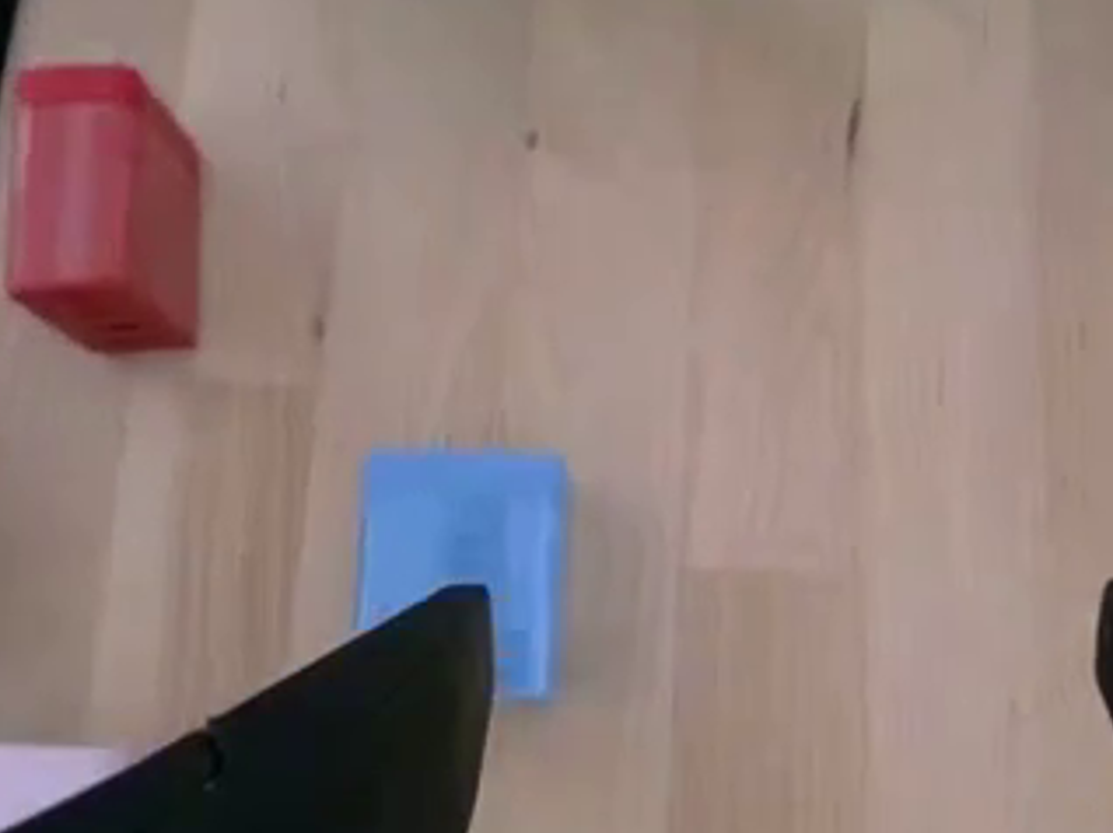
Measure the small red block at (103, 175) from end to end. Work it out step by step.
Physical span ≈ 6.7 cm
Endpoints: (103, 64), (103, 351)
Apparent span = 351 − 64 = 287 px
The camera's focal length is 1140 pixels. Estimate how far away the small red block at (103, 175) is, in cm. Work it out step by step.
Depth = focal length × physical span / apparent span = 1140 × 6.7 / 287 = 26.6 cm
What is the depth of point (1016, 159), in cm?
31.5
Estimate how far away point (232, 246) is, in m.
0.298
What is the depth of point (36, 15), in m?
0.312
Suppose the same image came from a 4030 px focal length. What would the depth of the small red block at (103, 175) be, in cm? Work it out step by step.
Depth = focal length × physical span / apparent span = 4030 × 6.7 / 287 = 94.1 cm
